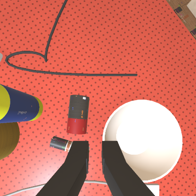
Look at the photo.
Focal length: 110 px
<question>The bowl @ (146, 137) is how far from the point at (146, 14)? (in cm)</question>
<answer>about 24.4 centimeters</answer>
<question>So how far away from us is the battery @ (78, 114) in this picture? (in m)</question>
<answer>about 0.169 meters</answer>
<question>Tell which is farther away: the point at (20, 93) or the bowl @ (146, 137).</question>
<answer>the bowl @ (146, 137)</answer>
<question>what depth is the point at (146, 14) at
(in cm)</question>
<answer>about 24.6 centimeters</answer>
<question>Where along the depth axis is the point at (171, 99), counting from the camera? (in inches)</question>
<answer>about 8.7 inches</answer>
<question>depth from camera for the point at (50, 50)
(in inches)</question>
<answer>about 8.6 inches</answer>
